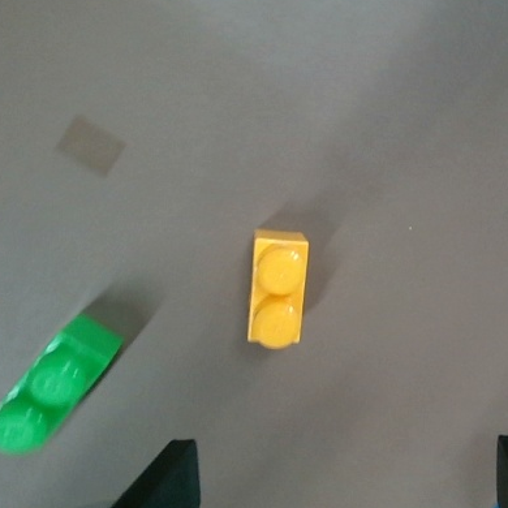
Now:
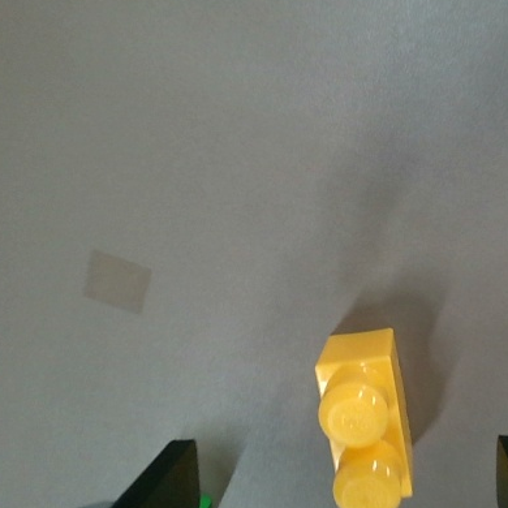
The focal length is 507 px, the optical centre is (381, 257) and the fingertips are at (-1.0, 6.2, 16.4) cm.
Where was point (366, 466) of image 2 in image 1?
[281, 307]
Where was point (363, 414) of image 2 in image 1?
[289, 271]
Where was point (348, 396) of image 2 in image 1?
[281, 256]
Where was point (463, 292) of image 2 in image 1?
[355, 218]
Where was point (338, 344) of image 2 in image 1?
[268, 233]
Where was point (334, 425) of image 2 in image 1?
[267, 274]
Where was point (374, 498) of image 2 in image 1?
[281, 328]
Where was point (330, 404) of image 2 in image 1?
[266, 261]
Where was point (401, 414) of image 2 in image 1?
[303, 287]
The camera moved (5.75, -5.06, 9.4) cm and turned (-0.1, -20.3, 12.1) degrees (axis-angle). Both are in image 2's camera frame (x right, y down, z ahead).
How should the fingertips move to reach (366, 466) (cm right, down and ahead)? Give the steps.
In image 1: (281, 307)
Lens distortion: small
With the camera's turn undone = (281, 307) rotated by (0.1, 20.3, -12.1) degrees = (474, 307)
Shift in y = 307 - 466 = -159 px
Pixels from centre = 307 - 257 = 50 px
Depth = (focal length * move down - pixels from centre * move ahead) / shift = (507 * (-5.06) - 50 * 9.4) / (-159) = (-2565.42 - 470) / (-159) = -3035.42 / (-159) = 19.1 cm
Right of the camera = (x - centre x) * depth / focal length = (366 - 381) * 19.1 / 507 = -0.6 cm
Down from the camera = (y - centre y) * depth / focal length = (466 - 257) * 19.1 / 507 = 7.9 cm
Offset = (right, down, depth) - fingertips = (-0.6, 7.9, 19.1) - (-1.0, 6.2, 16.4) = (0.4, 1.7, 2.7) cm
Between the fingers? no
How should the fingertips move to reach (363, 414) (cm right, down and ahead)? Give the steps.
In image 1: (289, 271)
Lens distortion: small
With the camera's turn undone = (289, 271) rotated by (0.1, 20.3, -12.1) degrees = (474, 270)
Shift in y = 270 - 414 = -144 px
Pixels from centre = 270 - 257 = 13 px
Depth = (focal length * move down - pixels from centre * move ahead) / shift = (507 * (-5.06) - 13 * 9.4) / (-144) = (-2565.42 - 122.2) / (-144) = -2687.62 / (-144) = 18.7 cm
Right of the camera = (x - centre x) * depth / focal length = (363 - 381) * 18.7 / 507 = -0.7 cm
Down from the camera = (y - centre y) * depth / focal length = (414 - 257) * 18.7 / 507 = 5.8 cm
Offset = (right, down, depth) - fingertips = (-0.7, 5.8, 18.7) - (-1.0, 6.2, 16.4) = (0.3, -0.4, 2.3) cm
Between the fingers? no
